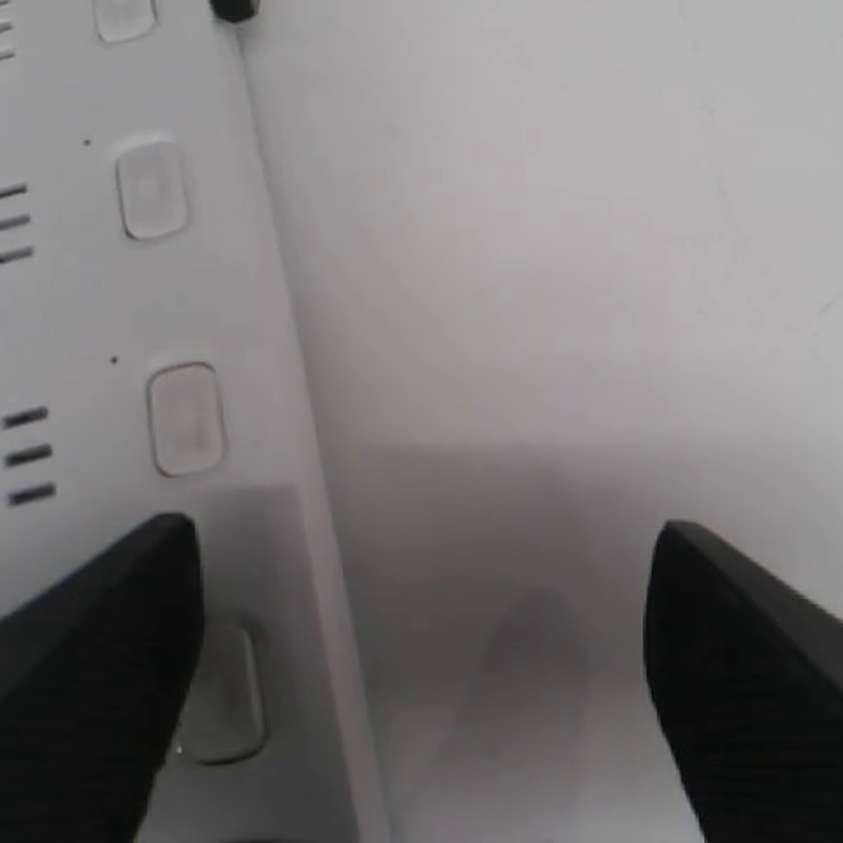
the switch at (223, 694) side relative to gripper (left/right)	left
